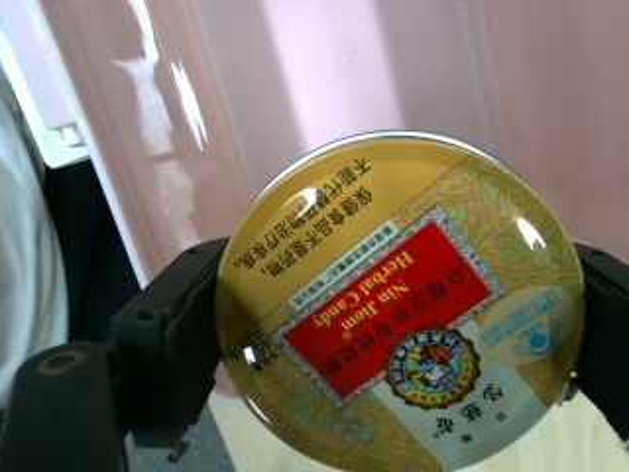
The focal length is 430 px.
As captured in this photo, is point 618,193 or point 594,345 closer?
point 594,345

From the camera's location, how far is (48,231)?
30.3 centimetres

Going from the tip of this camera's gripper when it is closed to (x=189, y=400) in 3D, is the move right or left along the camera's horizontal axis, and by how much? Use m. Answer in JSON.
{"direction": "left", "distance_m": 0.037}

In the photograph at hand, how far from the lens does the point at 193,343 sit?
7.1 cm

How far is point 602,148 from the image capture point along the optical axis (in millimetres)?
138

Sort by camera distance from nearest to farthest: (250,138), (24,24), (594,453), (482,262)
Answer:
(482,262) < (24,24) < (250,138) < (594,453)

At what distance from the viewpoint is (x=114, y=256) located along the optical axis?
34.2cm

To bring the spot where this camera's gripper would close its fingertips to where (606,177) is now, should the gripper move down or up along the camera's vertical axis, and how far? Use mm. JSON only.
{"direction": "up", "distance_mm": 26}

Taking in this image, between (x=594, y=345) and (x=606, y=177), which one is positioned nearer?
(x=594, y=345)

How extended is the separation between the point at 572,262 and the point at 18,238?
317mm

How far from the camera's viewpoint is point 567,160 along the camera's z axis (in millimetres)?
159

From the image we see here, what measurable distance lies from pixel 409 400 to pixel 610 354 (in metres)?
0.033

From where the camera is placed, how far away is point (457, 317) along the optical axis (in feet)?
0.226

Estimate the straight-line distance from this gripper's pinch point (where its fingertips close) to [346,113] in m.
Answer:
0.141

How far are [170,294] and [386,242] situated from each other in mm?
36

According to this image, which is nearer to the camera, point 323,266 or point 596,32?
point 323,266

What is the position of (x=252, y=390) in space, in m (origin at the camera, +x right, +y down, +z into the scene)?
(-0.011, 0.027, 0.077)

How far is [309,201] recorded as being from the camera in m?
0.068

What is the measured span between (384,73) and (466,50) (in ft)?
0.147

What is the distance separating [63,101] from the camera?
0.113m

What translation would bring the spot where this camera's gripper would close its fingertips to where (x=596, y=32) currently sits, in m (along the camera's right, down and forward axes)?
(0.073, -0.072, 0.018)

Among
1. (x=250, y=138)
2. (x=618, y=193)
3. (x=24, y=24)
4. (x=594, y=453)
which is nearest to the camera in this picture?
(x=24, y=24)

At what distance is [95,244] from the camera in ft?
1.098

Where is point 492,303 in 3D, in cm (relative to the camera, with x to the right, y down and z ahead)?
(2.9, 1.1, 6.8)

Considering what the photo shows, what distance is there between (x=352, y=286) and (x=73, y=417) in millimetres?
41

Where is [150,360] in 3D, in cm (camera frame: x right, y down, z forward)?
(-2.3, 1.8, 6.3)

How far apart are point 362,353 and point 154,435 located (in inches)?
1.34
